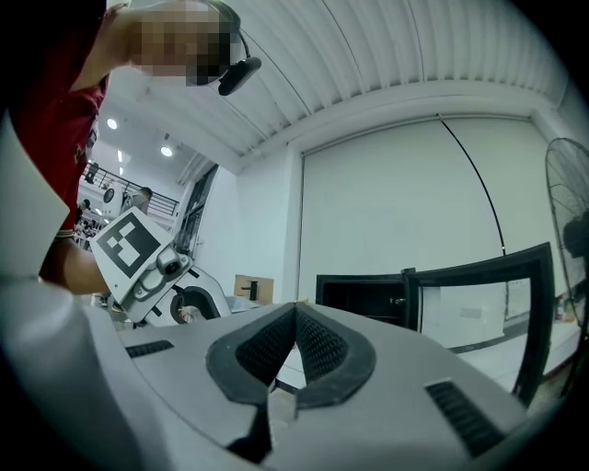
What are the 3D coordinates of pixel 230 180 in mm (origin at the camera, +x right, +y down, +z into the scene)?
(-1304, -1056, 2563)

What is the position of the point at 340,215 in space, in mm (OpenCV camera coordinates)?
(448, -173, 1347)

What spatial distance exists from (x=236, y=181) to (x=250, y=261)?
162.6cm

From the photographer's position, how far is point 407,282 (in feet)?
1.19

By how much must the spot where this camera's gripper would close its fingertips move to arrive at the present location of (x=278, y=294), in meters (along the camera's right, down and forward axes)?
(-0.147, 0.514, 1.100)

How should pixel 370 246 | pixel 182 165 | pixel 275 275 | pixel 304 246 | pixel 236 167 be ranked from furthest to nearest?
pixel 182 165, pixel 236 167, pixel 304 246, pixel 275 275, pixel 370 246

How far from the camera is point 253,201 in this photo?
1853 mm

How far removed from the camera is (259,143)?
2.12m

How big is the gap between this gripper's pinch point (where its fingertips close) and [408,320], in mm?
477

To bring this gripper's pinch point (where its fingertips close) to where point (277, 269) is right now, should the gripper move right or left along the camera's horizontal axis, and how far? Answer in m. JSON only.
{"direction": "left", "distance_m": 0.163}

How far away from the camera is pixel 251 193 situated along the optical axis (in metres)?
1.95

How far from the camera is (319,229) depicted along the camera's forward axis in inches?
56.06

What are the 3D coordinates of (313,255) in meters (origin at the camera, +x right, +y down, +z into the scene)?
(0.183, 0.225, 1.380)

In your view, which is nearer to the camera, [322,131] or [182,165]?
[322,131]

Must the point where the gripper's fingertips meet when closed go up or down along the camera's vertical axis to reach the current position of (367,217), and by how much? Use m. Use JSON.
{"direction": "up", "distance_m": 0.196}

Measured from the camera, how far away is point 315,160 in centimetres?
174.7

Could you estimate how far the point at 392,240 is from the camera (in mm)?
1025

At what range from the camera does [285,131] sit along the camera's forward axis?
5.889 ft

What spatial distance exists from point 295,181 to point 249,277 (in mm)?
1252

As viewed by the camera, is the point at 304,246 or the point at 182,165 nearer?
the point at 304,246

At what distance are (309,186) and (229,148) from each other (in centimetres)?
176.4

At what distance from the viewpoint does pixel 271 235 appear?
1.47 m

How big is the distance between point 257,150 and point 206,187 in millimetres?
3820

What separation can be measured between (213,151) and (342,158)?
2.09 metres

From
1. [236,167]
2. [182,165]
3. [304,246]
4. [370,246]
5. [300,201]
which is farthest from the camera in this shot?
[182,165]

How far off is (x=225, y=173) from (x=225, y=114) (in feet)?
4.99

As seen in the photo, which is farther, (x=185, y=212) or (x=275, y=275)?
(x=185, y=212)
